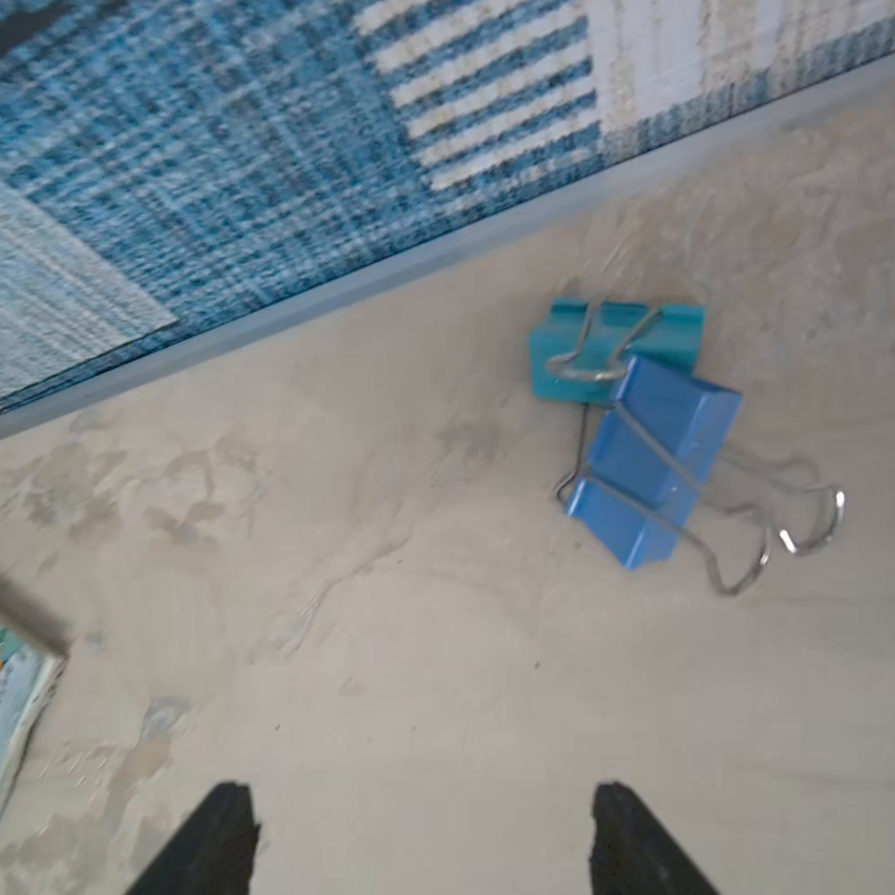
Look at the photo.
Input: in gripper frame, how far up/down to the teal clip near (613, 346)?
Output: 3.9 cm up
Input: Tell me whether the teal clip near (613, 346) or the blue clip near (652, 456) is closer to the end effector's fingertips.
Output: the blue clip
